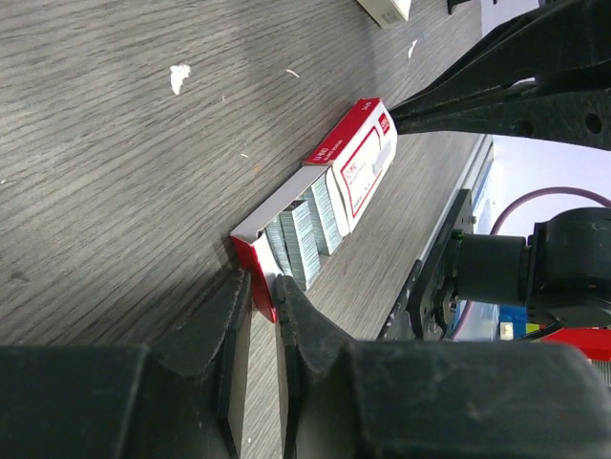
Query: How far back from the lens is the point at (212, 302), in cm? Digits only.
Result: 10.7
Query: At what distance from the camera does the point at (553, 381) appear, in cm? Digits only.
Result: 3.4
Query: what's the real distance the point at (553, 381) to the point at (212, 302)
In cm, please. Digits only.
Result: 8.5
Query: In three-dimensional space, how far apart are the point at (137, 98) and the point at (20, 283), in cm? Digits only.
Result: 5.6
